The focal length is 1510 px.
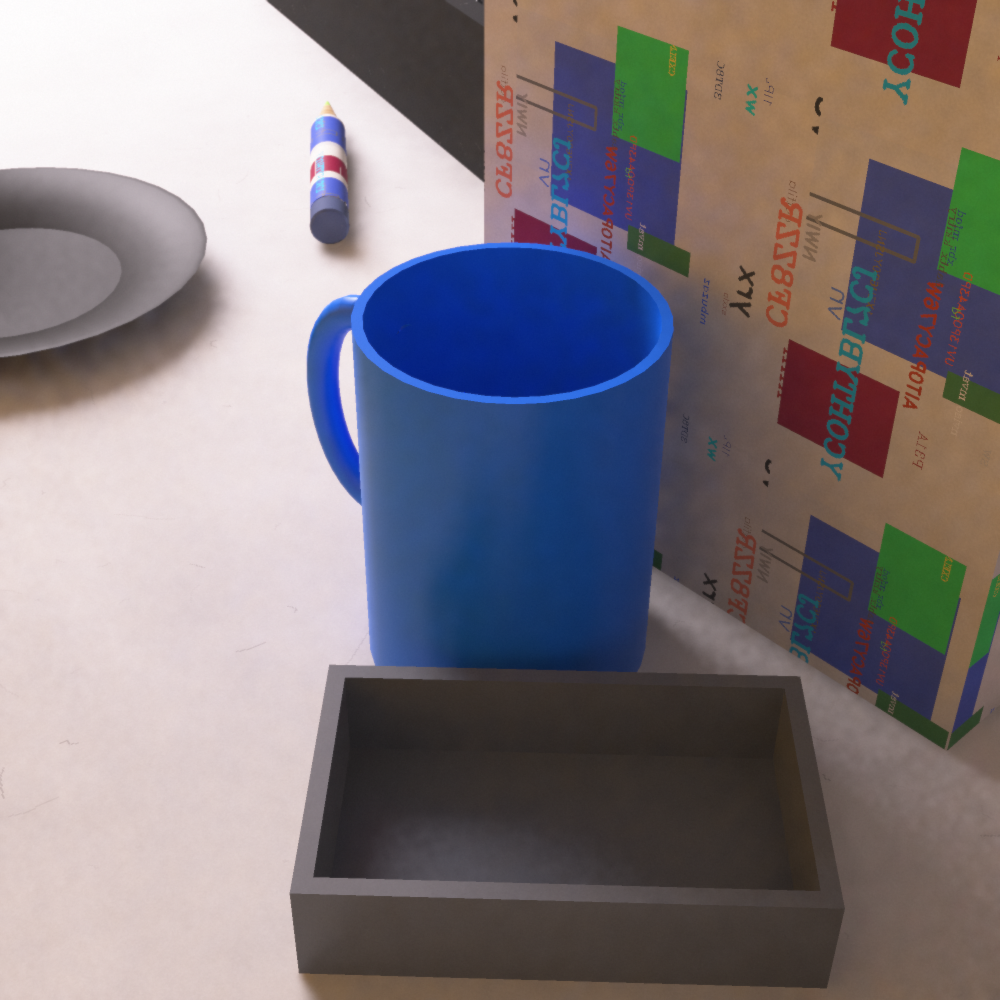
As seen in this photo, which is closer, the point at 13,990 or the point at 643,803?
the point at 13,990

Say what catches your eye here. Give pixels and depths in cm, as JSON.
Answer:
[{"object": "tray", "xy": [566, 818], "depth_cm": 39.6}, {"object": "marker", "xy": [328, 178], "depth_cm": 67.9}]

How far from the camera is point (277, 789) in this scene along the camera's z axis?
407mm

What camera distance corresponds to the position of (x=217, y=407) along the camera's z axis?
55.8 centimetres

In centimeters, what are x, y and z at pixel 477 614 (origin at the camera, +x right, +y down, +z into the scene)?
(-0.6, 3.0, 40.0)

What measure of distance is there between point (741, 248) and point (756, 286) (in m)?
0.011

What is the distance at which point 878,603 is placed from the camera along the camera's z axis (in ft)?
1.365

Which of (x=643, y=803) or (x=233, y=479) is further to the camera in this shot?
(x=233, y=479)

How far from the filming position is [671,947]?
0.351 meters

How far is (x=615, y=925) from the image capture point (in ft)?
1.137

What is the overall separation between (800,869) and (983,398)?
12.3 centimetres

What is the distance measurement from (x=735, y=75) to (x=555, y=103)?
0.224 ft

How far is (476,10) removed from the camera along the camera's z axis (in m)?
0.689

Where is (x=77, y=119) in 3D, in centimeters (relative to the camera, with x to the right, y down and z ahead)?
(-21.7, -19.6, 77.4)

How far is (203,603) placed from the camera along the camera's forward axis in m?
0.469

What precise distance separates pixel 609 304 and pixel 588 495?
6.8 centimetres

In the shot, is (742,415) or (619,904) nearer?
(619,904)

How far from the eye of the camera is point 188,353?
589mm
